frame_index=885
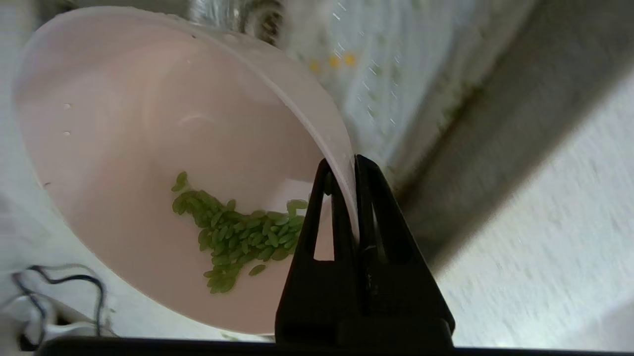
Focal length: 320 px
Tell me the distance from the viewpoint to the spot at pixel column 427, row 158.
roughly 40.5cm
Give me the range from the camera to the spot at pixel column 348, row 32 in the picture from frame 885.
roughly 37.1cm
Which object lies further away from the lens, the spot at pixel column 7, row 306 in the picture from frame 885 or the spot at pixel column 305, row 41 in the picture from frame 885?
the spot at pixel column 7, row 306 in the picture from frame 885
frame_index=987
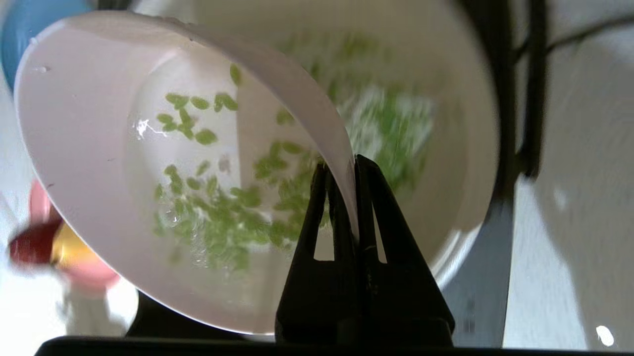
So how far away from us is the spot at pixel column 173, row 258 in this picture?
roughly 18.7cm
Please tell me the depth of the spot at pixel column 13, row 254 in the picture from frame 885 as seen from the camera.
roughly 45.0cm
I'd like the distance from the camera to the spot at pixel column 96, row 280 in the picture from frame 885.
roughly 42.4cm
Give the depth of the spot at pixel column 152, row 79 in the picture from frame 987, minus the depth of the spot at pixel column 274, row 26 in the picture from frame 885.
-25.0cm
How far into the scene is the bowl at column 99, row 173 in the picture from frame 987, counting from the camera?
roughly 16.9cm
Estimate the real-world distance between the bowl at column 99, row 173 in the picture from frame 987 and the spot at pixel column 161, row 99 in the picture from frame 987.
roughly 5.3cm
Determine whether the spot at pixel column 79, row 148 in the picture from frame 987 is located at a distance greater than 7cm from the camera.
yes
